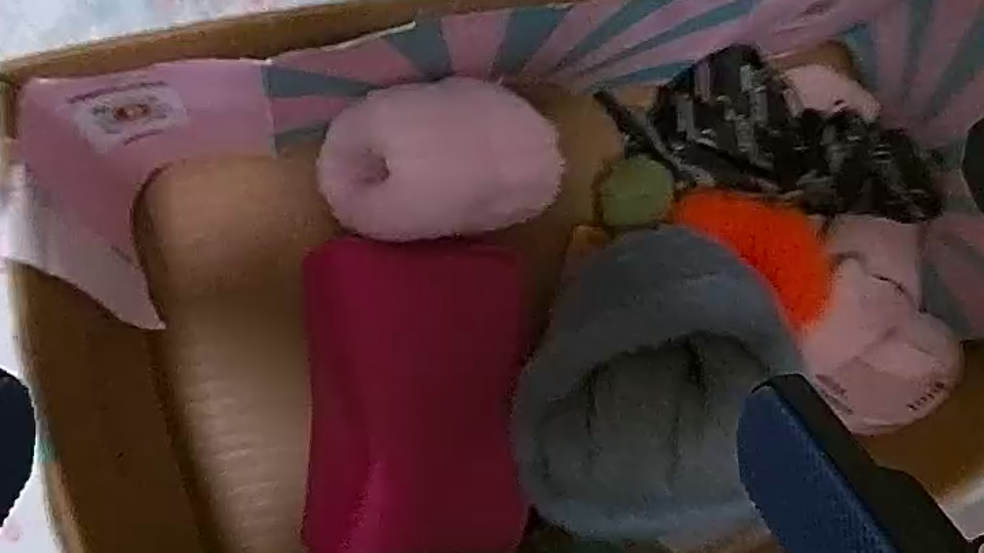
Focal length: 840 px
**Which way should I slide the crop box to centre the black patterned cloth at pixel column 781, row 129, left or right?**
right

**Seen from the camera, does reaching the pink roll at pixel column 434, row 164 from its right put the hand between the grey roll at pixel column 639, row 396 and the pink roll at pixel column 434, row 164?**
yes

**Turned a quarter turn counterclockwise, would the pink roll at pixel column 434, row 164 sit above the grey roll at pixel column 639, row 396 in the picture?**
no

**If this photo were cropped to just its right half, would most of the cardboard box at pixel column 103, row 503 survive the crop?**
no

